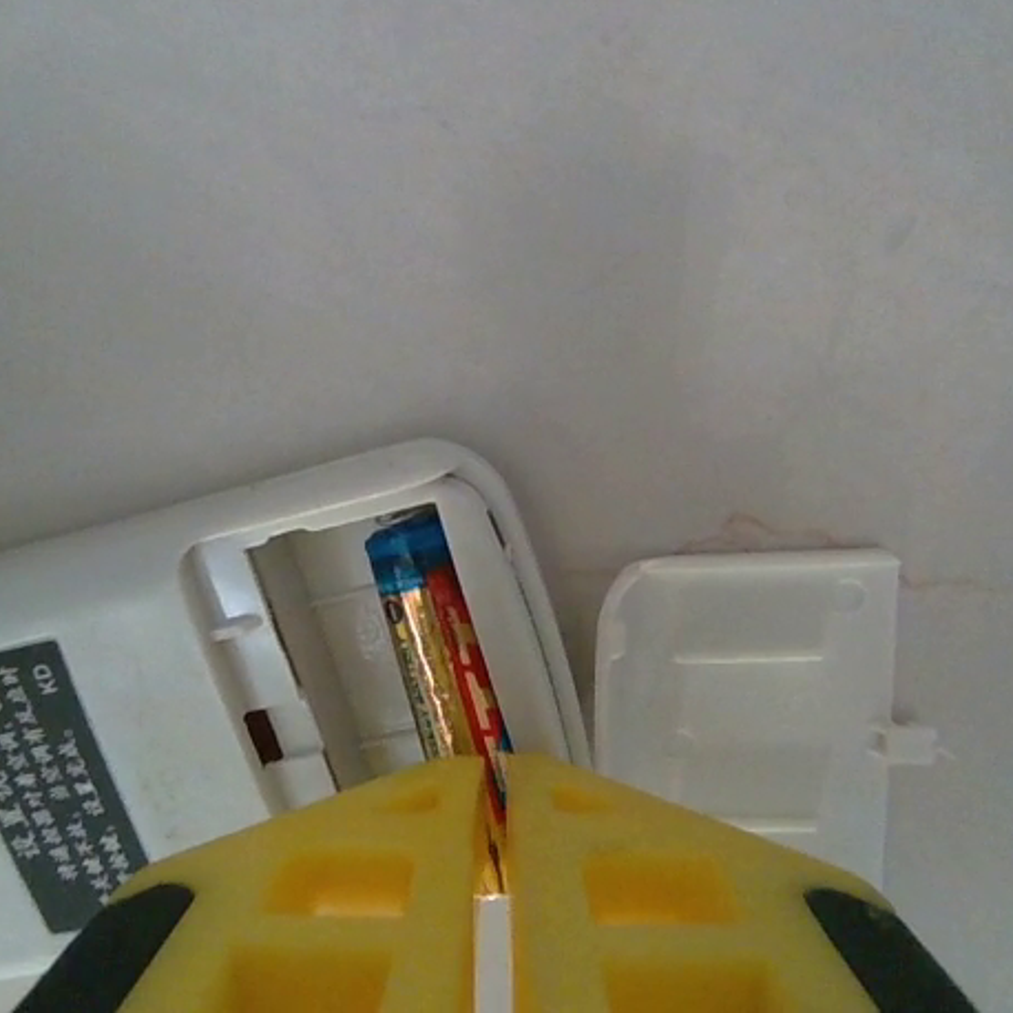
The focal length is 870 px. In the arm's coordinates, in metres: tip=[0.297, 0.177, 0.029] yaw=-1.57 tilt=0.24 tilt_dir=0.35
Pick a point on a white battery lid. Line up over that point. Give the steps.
White battery lid: pixel (742, 664)
Going straight down, the gripper lands at: (507, 718)
Error right in the image ≈ 0.028 m
Error up in the image ≈ 0.009 m
Image right, in the arm's axes = (cos(yaw), sin(yaw)) = (cos(-1.57), sin(-1.57)) = (0.001, -1.000)
Image up, in the arm's axes = (-sin(yaw), cos(yaw)) = (1.000, 0.001)
Move = error right * image right + error up * image up = 0.028 * (0.001, -1.000) + 0.009 * (1.000, 0.001) = (0.009, -0.028) m
Goal = tip + move = (0.297, 0.177) + (0.009, -0.028) = (0.306, 0.149) m
Distance to move = sqrt(0.009^2 + (-0.028)^2) = 0.029 m
Lined up already (within 0.02 m)? 0.029 >= 0.02, so no
